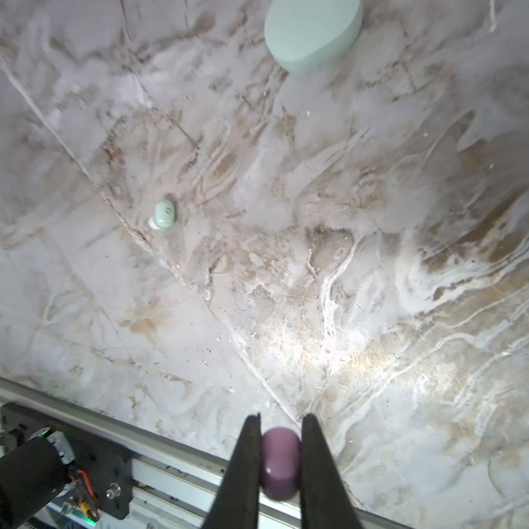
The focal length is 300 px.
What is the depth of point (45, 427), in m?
0.328
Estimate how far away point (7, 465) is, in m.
0.278
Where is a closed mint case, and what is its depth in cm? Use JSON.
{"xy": [311, 34], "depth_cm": 17.5}
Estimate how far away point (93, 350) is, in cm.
30.3
